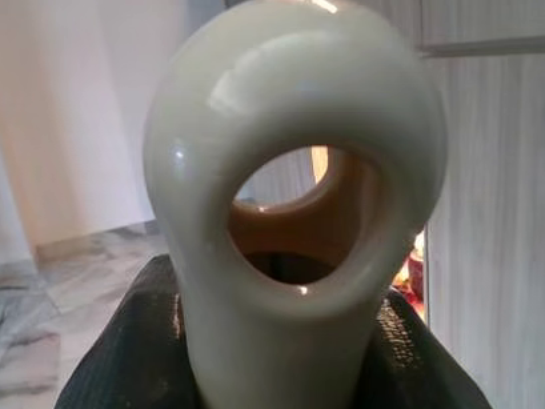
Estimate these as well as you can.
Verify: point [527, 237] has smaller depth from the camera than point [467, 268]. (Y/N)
Y
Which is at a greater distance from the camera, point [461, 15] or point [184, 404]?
point [461, 15]
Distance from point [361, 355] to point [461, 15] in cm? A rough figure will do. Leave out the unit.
101
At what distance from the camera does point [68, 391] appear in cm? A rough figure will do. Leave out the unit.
7
